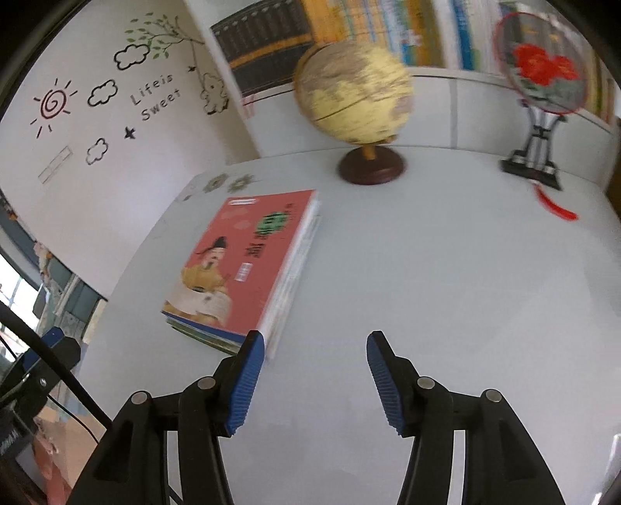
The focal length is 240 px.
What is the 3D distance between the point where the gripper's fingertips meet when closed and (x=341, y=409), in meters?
0.134

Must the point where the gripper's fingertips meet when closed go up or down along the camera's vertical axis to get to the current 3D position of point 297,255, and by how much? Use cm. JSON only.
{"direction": "up", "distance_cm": 6.1}

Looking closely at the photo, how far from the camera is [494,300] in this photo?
22.4cm

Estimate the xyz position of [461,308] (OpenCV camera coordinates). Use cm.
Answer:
(16.9, 3.8, 23.5)

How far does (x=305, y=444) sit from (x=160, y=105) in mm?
1939

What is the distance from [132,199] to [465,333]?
5.484 ft

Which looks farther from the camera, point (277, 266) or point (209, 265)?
point (209, 265)

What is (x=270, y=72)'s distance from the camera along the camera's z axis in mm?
388

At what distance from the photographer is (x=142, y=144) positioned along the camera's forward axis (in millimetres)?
1077

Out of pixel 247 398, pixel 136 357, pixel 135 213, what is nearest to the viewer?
pixel 247 398

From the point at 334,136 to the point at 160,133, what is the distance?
156.1cm

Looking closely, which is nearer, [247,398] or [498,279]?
[247,398]

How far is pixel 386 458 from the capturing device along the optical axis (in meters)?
0.171

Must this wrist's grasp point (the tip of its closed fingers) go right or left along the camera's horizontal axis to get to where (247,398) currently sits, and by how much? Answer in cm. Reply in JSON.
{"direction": "left", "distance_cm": 2.9}

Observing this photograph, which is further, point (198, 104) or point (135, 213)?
point (198, 104)

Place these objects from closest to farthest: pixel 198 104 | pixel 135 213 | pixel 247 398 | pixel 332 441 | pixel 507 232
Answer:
pixel 247 398 < pixel 332 441 < pixel 507 232 < pixel 135 213 < pixel 198 104

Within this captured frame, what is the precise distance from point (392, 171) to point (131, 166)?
1524 millimetres

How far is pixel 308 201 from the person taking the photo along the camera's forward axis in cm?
32.0

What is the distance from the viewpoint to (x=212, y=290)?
0.276m

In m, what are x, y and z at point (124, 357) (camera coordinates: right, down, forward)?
(-0.367, 0.159, 0.336)

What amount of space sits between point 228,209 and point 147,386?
32.7cm

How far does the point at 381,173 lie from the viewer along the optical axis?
0.393m

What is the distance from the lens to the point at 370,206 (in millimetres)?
369

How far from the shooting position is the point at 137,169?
110.3 cm

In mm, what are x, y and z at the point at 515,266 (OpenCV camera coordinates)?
(269, -11, 236)

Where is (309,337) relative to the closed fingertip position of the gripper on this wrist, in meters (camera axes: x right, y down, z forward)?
(-0.007, 0.036, 0.143)

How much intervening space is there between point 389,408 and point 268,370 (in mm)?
207
